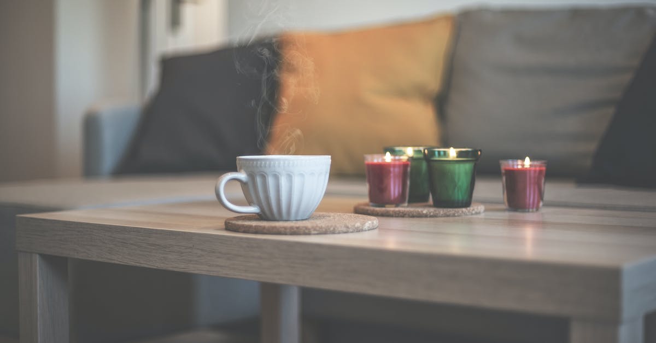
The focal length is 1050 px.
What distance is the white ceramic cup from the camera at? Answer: About 1.31 meters.
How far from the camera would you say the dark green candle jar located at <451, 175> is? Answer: The camera is 1.48 meters from the dark green candle jar located at <451, 175>.
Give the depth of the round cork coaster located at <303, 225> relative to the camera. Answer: 1.28 meters, roughly.
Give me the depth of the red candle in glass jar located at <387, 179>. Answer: It's 1.50 meters away.
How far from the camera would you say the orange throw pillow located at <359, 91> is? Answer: About 2.50 meters from the camera.
